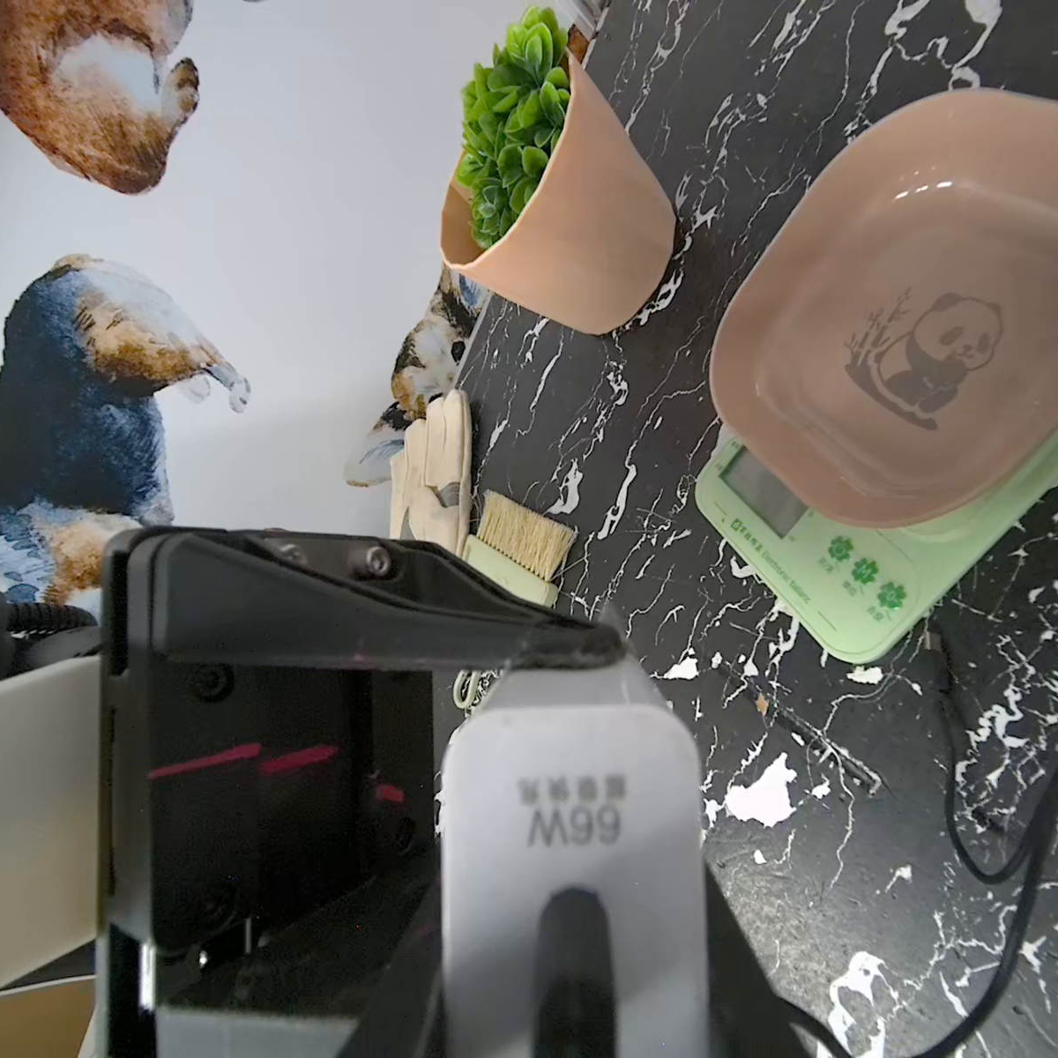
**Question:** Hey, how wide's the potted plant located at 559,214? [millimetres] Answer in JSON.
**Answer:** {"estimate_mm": 140}

